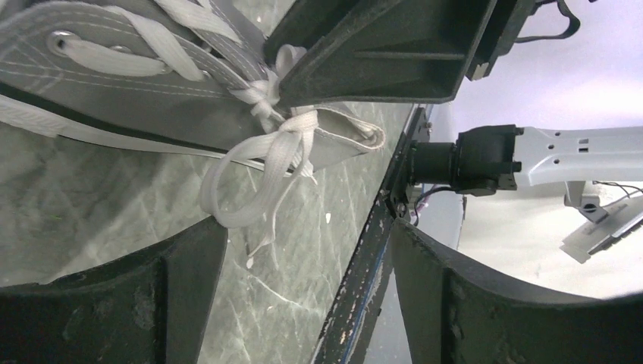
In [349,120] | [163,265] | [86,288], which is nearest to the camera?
[86,288]

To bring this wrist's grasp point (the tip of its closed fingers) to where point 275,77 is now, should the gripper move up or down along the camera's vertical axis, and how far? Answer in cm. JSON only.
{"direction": "up", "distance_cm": 6.7}

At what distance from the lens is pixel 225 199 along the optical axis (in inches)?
8.34

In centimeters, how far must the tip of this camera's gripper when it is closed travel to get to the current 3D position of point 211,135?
6.6

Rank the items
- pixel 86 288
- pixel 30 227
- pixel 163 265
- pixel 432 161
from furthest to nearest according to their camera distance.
pixel 432 161 → pixel 30 227 → pixel 163 265 → pixel 86 288

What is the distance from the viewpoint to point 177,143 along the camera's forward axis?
0.156m

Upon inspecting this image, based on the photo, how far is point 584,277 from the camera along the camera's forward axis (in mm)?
1320

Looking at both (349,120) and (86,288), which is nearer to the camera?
(86,288)

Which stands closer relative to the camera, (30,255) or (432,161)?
(30,255)

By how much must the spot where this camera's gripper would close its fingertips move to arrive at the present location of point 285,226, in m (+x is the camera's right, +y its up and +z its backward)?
(-0.022, -0.017, -0.115)

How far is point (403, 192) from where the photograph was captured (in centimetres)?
46.6

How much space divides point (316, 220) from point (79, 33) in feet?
0.746

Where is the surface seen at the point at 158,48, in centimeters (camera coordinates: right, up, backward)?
(-5.9, 5.0, -11.9)

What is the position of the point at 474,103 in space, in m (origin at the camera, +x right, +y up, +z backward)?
(0.335, 0.176, -0.709)

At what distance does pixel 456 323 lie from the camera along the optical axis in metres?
0.076

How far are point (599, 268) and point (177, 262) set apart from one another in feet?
5.348

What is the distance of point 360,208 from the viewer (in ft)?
1.246

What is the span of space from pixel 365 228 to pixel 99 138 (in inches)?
12.09

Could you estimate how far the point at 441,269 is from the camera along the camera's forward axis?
8.6cm

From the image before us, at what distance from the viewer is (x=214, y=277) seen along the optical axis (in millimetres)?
133

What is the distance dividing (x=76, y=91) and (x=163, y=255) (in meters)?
0.070

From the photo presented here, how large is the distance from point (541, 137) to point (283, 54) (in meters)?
0.359

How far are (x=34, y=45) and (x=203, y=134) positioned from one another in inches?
2.79

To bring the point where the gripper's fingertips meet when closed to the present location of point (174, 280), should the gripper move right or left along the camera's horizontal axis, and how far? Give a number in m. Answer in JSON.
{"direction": "left", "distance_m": 0.037}

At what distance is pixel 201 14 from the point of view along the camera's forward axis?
0.124 metres

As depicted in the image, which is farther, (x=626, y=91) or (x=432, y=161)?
(x=626, y=91)

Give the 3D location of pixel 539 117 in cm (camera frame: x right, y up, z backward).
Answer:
(45.3, 13.7, -67.0)
